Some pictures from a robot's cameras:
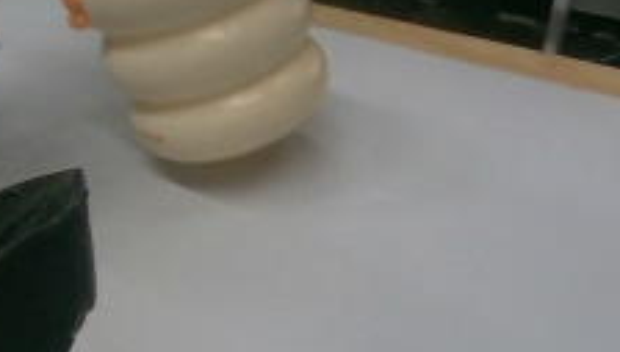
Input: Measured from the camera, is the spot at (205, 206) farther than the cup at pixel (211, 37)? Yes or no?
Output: Yes
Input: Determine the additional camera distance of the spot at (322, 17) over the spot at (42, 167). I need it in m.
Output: About 0.236 m
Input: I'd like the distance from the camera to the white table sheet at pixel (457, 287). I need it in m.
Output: About 0.250 m
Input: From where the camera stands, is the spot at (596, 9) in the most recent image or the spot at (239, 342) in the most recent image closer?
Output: The spot at (239, 342) in the most recent image
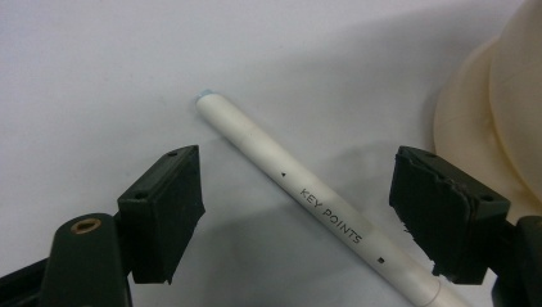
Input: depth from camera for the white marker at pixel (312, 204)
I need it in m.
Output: About 0.108 m
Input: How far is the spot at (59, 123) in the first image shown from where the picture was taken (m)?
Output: About 0.358 m
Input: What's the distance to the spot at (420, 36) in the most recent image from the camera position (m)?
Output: About 0.143 m
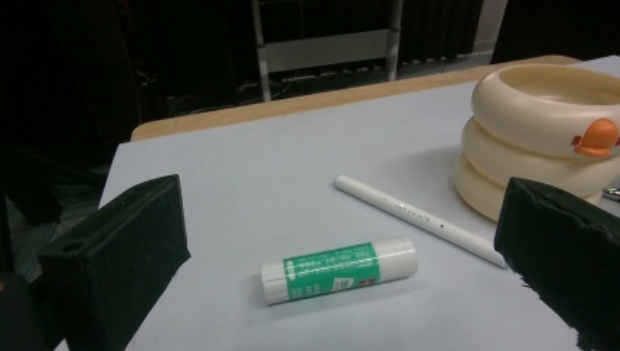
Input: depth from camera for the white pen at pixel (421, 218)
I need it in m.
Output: About 0.238 m
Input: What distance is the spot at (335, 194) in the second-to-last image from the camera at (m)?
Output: About 0.109 m
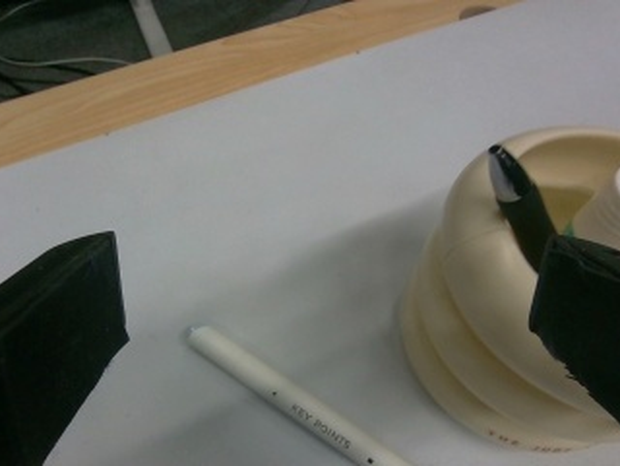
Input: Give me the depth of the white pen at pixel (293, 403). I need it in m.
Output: About 0.182 m
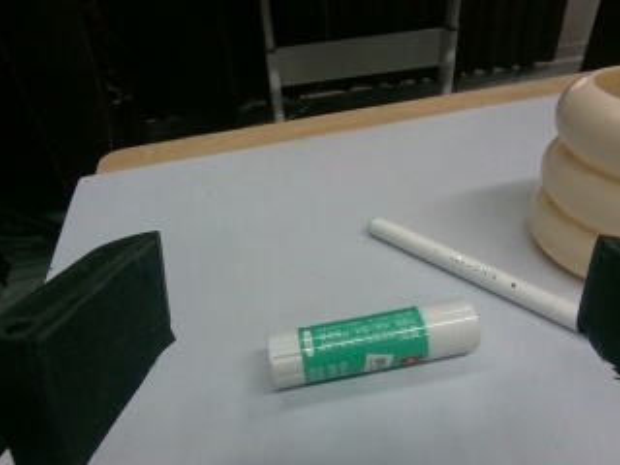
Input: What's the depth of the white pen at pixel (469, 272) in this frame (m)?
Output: About 0.234 m
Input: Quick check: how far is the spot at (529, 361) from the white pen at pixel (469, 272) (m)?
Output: About 0.057 m
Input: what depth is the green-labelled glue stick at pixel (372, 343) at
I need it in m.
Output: About 0.185 m
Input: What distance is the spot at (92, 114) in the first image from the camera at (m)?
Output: About 0.367 m
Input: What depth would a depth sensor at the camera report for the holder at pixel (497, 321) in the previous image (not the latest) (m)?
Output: About 0.125 m
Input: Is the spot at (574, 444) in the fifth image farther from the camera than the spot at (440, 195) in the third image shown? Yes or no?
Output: No
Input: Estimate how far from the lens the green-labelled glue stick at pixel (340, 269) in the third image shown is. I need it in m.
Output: About 0.191 m
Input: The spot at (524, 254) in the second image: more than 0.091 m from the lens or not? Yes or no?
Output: No
